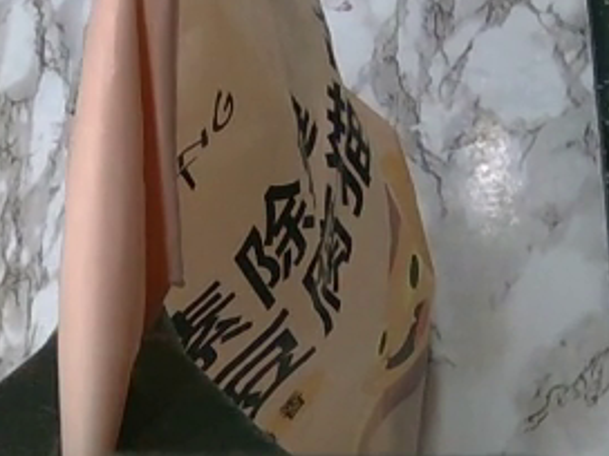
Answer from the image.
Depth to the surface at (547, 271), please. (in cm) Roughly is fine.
35 centimeters.
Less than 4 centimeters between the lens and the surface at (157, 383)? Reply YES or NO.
NO.
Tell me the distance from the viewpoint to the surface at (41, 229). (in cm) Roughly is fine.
46 centimeters.
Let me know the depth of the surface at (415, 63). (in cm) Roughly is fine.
41 centimeters.
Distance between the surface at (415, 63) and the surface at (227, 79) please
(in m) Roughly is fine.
0.27 meters.
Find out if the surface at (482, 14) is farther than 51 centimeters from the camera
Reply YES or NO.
NO.
